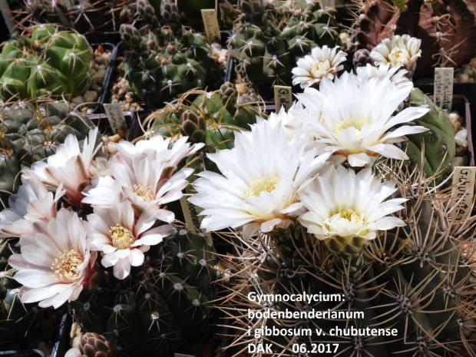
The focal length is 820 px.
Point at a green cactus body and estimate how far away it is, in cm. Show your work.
Pixel: (431, 138)
Edges: (419, 90), (438, 180)
Size in the image = sqrt((438 - 419)^2 + (180 - 90)^2) = 92 px
True size ≈ 5.4 cm
Distance = focal length * true size / size in the image = 820 * 5.4 / 92 = 48.1 cm
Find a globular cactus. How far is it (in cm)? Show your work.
Pixel: (206, 122)
Edges: (150, 131), (259, 110)
Size in the image = sqrt((259 - 150)^2 + (131 - 110)^2) = 111 px
True size ≈ 6.6 cm
Distance = focal length * true size / size in the image = 820 * 6.6 / 111 = 48.8 cm
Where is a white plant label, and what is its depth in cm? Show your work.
Pixel: (211, 24)
Edges: (207, 8), (215, 41)
Size in the image = sqrt((215 - 207)^2 + (41 - 8)^2) = 34 px
True size ≈ 2.7 cm
Distance = focal length * true size / size in the image = 820 * 2.7 / 34 = 65.1 cm
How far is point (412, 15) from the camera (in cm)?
55.1
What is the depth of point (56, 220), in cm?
38.7
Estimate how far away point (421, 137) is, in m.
0.476
